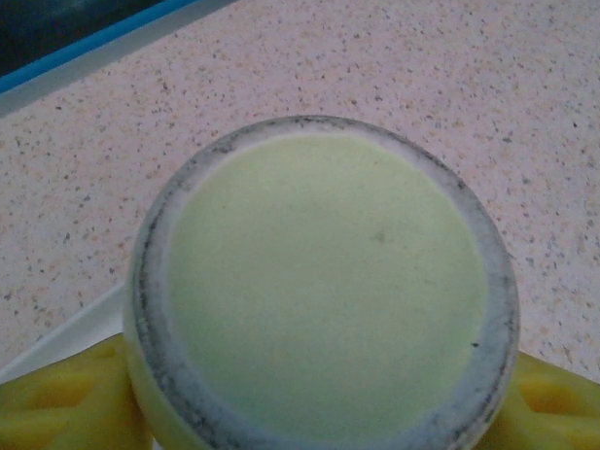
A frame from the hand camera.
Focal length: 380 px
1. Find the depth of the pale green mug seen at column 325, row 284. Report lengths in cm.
5.7
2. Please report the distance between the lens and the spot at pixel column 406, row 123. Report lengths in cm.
20.8
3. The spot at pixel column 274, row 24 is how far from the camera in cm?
23.8
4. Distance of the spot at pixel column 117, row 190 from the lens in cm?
18.1
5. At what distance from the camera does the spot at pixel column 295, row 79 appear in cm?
21.9
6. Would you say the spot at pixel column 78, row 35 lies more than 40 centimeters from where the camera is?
no
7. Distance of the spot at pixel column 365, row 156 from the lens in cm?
6.7
